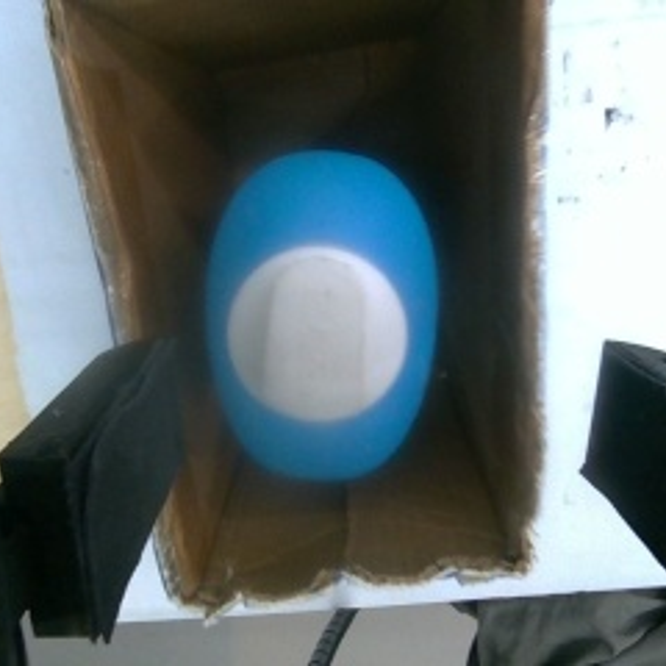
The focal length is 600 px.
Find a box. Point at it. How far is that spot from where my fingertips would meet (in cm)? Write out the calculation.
Where the fingertips would meet: at (373, 373), depth ≈ 11.4 cm
Box: at (212, 84), depth ≈ 25.6 cm
Forward = object depth − fingertip depth = 25.6 − 11.4 = 14.2 cm
Right of the fingertips ≈ -5.7 cm
Down from the fingertips ≈ -11.4 cm
Total distance = √(forward² + right² + down²) = √(14.2² + (-5.7)² + (-11.4)²) = 19.1 cm
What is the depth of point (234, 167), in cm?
28.4
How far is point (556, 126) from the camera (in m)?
0.279
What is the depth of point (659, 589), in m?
0.456
